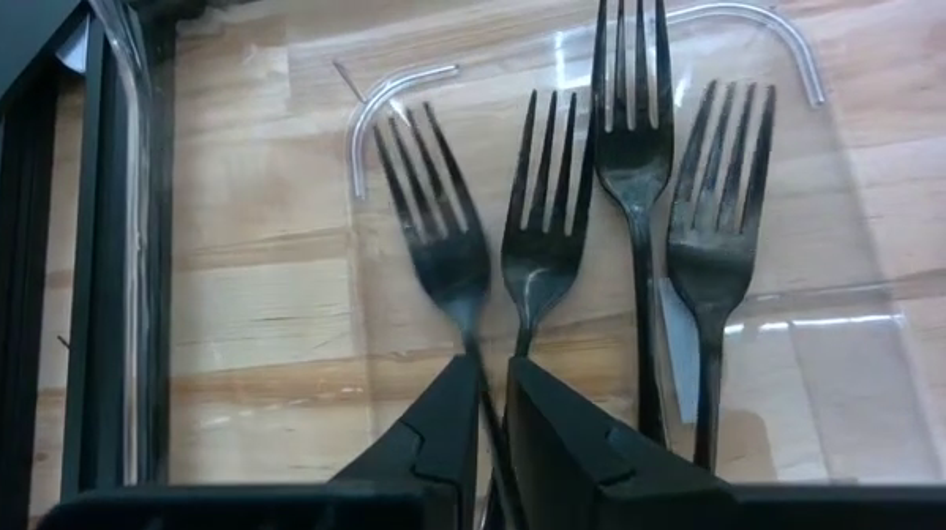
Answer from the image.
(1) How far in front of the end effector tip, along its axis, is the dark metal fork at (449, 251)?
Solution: 2.1 inches
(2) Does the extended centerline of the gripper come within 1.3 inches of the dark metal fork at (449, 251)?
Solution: Yes
